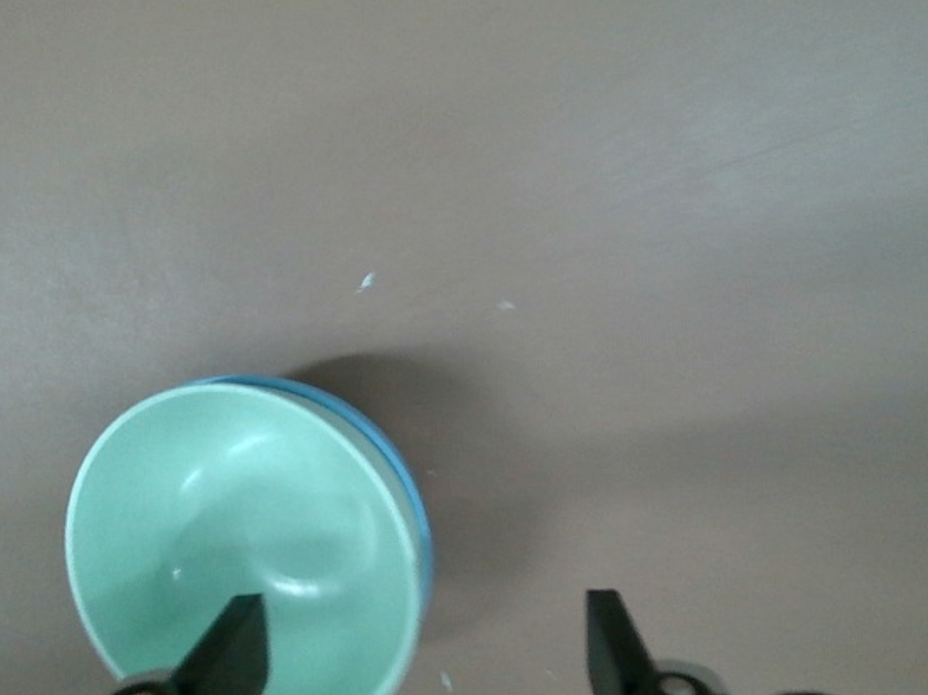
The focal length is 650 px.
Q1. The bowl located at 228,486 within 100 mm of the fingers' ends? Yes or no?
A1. No.

